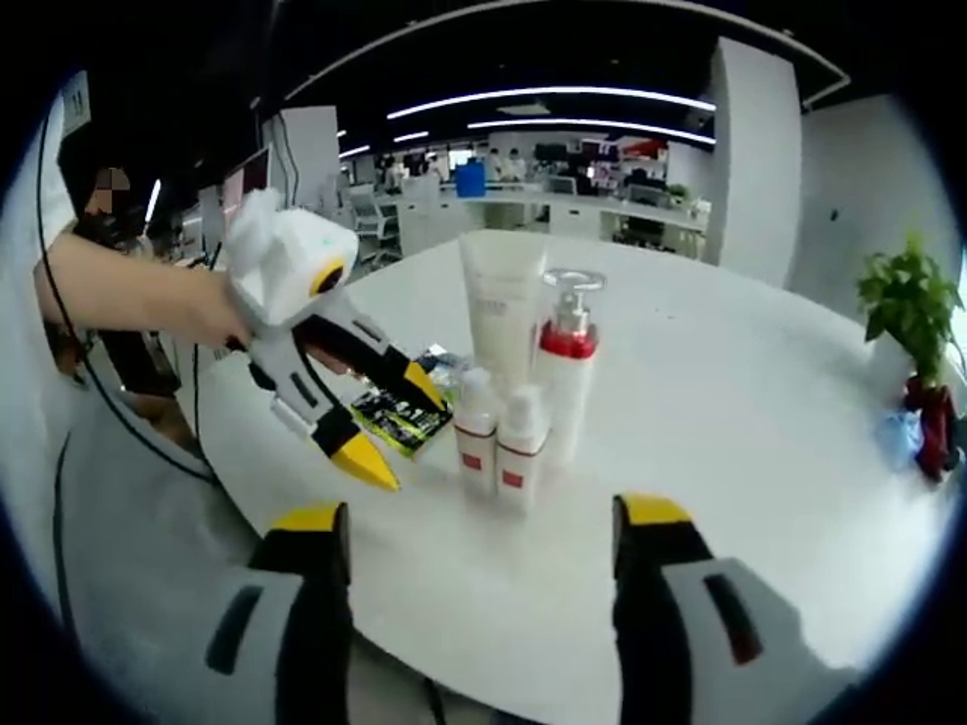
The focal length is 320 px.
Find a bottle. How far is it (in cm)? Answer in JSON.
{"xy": [568, 340], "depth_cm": 19.6}
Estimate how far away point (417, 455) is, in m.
0.284
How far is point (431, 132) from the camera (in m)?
4.582
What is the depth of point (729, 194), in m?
1.615
